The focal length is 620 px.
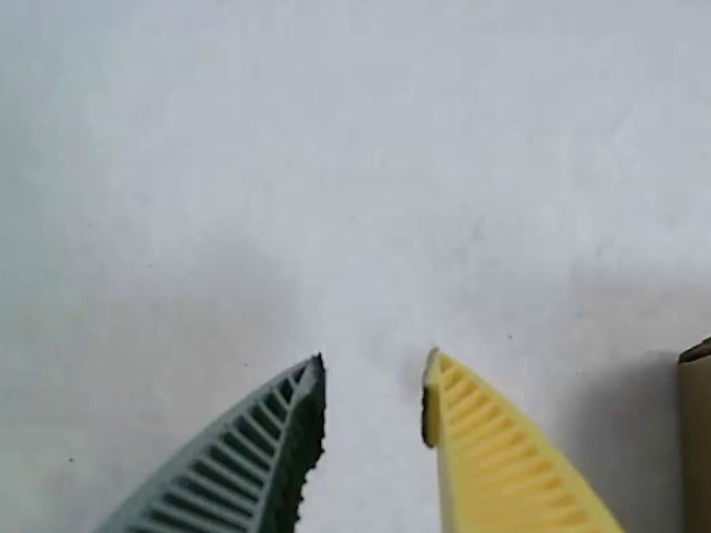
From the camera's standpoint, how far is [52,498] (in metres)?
0.176

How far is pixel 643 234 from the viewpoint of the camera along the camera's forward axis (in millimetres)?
207

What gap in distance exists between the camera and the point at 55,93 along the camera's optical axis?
0.214 metres

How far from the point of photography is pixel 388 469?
0.181 m

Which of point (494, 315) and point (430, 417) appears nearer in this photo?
point (430, 417)

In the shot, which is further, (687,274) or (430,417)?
(687,274)

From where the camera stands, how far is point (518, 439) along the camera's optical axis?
0.108 meters

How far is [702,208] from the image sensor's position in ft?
0.690

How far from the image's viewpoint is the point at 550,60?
227 millimetres

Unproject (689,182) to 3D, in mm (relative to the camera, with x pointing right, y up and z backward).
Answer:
(116, 29, -213)

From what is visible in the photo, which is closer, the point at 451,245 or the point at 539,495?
the point at 539,495

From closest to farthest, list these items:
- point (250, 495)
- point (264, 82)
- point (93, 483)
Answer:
1. point (250, 495)
2. point (93, 483)
3. point (264, 82)

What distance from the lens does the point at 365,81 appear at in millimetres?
221

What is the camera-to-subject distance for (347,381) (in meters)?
0.189

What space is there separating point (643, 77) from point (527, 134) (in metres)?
0.052

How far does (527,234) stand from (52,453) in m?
0.160

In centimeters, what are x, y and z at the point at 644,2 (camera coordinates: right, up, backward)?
(11.1, 10.2, -23.7)

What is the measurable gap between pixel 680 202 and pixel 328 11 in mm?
142

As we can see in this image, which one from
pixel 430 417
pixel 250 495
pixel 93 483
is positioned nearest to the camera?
pixel 250 495

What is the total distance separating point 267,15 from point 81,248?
0.105 m

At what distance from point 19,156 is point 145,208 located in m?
0.045

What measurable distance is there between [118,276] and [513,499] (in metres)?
0.145

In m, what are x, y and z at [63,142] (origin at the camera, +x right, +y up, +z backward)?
(-0.096, 0.041, -0.208)
